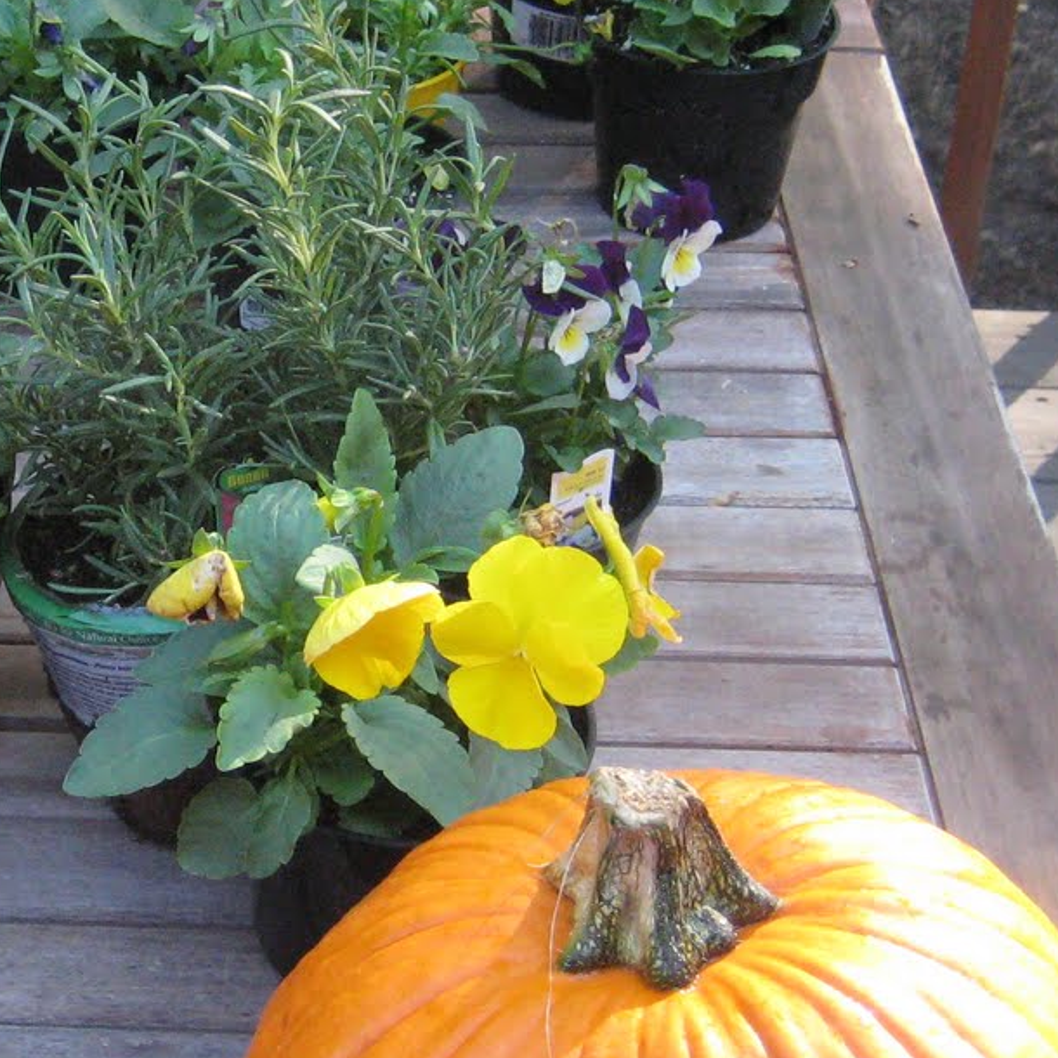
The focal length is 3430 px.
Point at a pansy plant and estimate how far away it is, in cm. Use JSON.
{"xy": [370, 653], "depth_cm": 109.1}
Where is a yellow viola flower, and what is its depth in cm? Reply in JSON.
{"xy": [528, 639], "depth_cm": 104.7}
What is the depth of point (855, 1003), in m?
0.978
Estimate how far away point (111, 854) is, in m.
1.324
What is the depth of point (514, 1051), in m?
0.979
